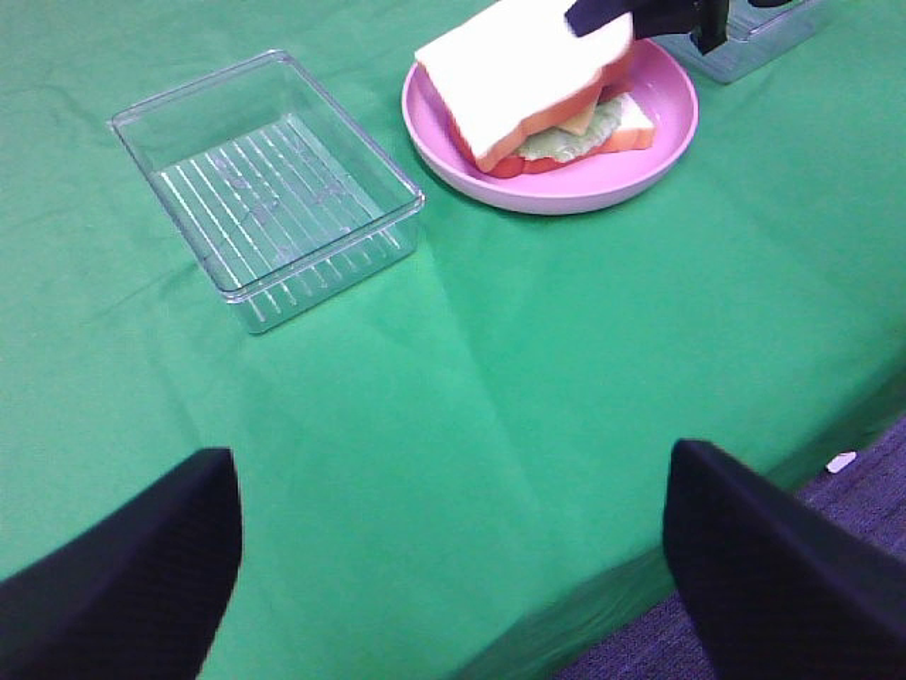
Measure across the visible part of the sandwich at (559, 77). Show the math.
Physical span: about 12.6 cm
Edges: (443, 102), (630, 63)
Span in pixels = sqrt((630 - 443)^2 + (102 - 63)^2) = 191 px
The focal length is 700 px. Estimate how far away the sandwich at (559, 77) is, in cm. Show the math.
Depth = focal length * physical span / span in pixels = 700 * 12.6 / 191 = 46.2 cm
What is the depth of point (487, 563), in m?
0.344
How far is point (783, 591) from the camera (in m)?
0.084
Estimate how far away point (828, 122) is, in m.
0.528
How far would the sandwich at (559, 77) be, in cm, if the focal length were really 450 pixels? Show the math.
Depth = focal length * physical span / span in pixels = 450 * 12.6 / 191 = 29.7 cm
